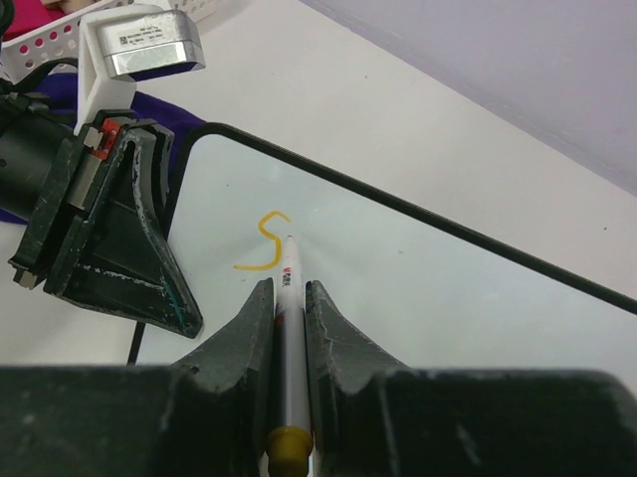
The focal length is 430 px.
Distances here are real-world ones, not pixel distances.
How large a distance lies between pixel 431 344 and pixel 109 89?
212 millimetres

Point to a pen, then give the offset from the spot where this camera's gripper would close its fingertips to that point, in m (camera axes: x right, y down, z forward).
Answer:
(288, 298), offset (0.000, 0.002, -0.010)

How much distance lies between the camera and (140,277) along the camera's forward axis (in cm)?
23.1

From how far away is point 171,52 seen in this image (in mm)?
194

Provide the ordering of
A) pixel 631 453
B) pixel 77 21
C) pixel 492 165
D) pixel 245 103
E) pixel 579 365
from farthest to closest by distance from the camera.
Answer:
1. pixel 492 165
2. pixel 245 103
3. pixel 77 21
4. pixel 579 365
5. pixel 631 453

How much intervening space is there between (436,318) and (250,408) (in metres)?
0.191

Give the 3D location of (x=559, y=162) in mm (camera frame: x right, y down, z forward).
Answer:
(302, -96, 554)

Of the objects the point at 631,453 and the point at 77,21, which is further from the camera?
the point at 77,21

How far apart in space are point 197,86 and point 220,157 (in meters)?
0.300

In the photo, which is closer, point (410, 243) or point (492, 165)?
point (410, 243)

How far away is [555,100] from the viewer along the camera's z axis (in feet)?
1.769

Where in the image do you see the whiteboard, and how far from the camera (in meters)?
(473, 307), 0.235 meters

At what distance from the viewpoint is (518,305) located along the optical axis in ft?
0.765

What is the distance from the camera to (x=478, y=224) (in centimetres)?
47.5

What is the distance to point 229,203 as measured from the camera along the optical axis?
23.1 centimetres

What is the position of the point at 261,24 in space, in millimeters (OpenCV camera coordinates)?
(-76, -282, 561)

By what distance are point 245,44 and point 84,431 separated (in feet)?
1.880

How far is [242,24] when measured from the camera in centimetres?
55.3

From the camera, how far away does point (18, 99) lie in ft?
0.712
